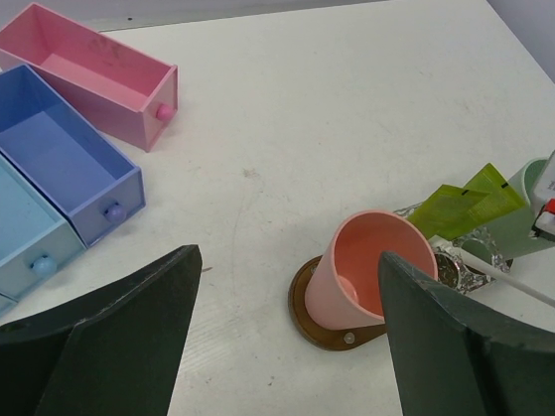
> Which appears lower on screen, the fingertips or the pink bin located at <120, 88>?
The fingertips
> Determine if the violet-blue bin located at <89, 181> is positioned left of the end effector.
Yep
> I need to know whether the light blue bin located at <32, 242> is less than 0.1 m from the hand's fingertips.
Nope
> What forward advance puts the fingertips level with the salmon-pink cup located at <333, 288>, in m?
Around 0.059 m
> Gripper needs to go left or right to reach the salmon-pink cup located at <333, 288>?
Right
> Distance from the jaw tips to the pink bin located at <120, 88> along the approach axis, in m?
Around 0.326 m
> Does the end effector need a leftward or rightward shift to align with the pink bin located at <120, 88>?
Left
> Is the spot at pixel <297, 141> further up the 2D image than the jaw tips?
Yep
